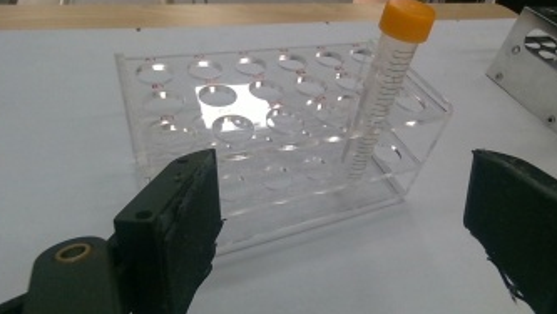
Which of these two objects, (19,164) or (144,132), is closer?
(144,132)

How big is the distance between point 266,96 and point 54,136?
150 mm

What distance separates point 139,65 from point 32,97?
132mm

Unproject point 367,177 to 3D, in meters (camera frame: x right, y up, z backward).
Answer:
(0.051, -0.012, -0.205)

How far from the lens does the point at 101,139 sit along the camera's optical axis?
0.240 meters

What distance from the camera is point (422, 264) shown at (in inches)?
7.76

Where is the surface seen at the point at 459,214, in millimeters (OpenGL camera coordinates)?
(118, -38, -227)

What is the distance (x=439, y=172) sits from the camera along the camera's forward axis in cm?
25.4

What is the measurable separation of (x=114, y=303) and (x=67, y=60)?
0.301m

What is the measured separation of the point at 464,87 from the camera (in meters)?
0.347

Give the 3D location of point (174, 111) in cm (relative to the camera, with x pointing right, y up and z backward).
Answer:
(-4.4, 2.0, -16.1)

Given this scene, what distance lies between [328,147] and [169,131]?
7.8 centimetres

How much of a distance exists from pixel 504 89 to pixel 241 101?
31.0 cm

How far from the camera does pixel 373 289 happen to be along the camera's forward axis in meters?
0.183

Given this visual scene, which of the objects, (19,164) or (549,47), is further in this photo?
(549,47)

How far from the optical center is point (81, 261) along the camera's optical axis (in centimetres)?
6.4

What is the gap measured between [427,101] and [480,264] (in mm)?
101

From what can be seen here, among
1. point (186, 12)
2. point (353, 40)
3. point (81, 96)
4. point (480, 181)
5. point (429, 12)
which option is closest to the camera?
point (480, 181)

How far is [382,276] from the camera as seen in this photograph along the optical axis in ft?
0.622

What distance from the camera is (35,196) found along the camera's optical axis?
20.4 centimetres

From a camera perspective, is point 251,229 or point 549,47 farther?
point 549,47

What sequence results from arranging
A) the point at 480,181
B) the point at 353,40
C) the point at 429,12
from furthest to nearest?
1. the point at 353,40
2. the point at 429,12
3. the point at 480,181

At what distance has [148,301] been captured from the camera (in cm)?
7.1
